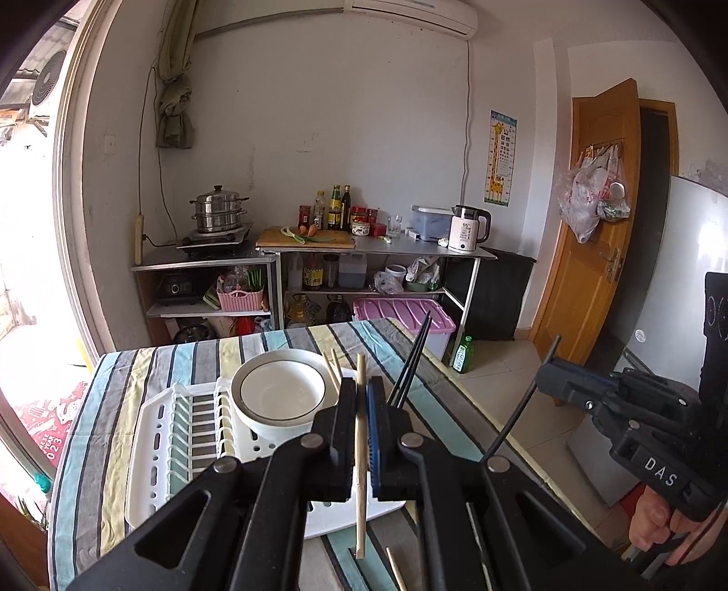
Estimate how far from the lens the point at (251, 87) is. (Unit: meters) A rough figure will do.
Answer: 1.11 meters
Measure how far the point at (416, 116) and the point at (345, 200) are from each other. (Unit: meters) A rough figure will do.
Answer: 0.70 meters
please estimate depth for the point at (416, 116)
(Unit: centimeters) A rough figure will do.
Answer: 135 centimeters
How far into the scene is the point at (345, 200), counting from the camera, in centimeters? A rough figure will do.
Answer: 149 centimeters
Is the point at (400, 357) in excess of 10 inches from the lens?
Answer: yes
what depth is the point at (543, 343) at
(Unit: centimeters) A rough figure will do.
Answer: 179 centimeters
